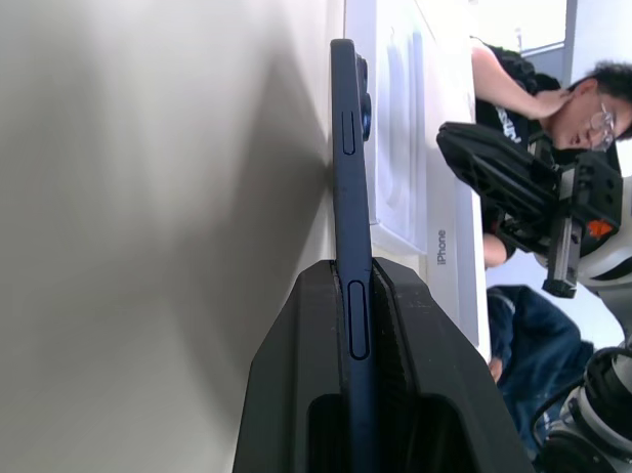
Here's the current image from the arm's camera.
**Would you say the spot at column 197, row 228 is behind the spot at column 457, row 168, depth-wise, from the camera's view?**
No

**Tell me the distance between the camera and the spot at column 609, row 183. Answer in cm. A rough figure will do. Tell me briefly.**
Estimated at 21 centimeters.

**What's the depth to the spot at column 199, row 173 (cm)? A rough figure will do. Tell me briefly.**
Looks like 12 centimeters.

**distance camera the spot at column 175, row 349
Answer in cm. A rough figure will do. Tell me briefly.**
I'd say 11 centimeters.

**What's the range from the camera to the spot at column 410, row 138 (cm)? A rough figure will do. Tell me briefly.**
Around 29 centimeters.

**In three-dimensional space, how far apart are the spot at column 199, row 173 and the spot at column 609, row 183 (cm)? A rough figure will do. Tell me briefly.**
About 21 centimeters.

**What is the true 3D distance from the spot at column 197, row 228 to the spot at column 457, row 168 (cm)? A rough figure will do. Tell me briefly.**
Straight line: 16 centimeters.

